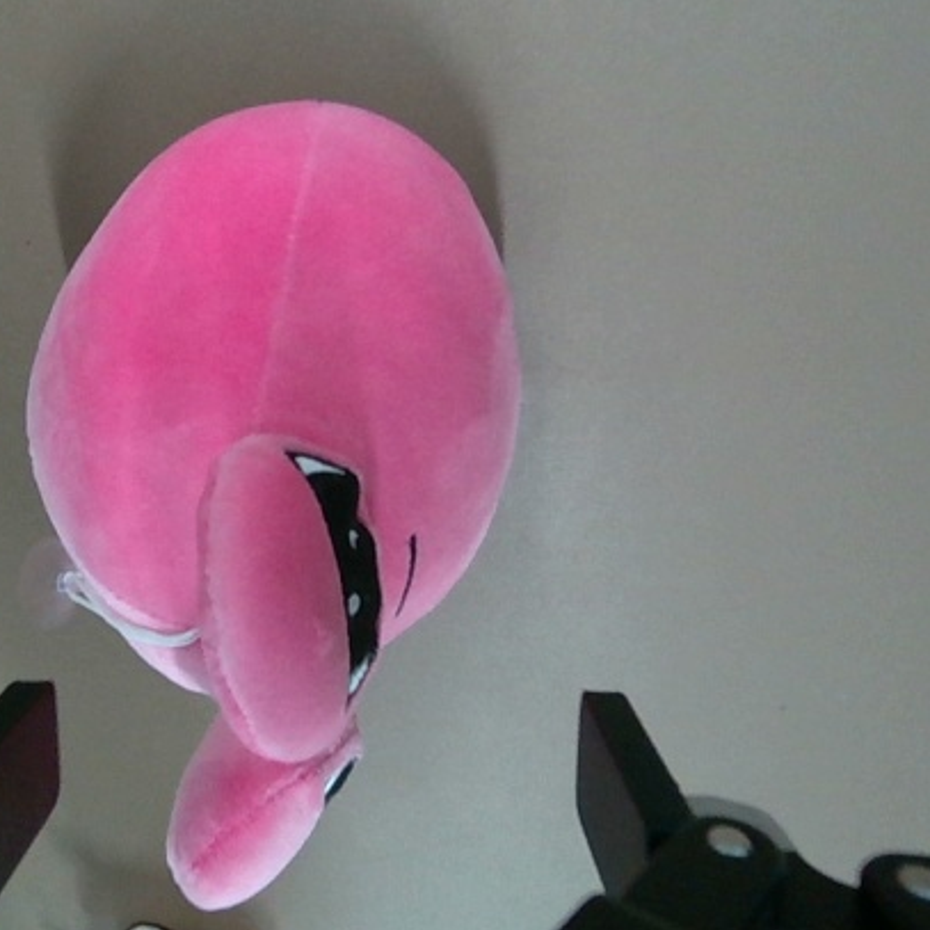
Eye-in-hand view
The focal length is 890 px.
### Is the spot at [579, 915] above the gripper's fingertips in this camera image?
no

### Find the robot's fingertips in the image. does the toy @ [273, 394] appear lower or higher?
higher

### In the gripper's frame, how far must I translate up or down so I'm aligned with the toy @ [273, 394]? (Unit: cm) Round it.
6 cm up

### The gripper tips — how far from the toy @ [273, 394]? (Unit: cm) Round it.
approximately 7 cm

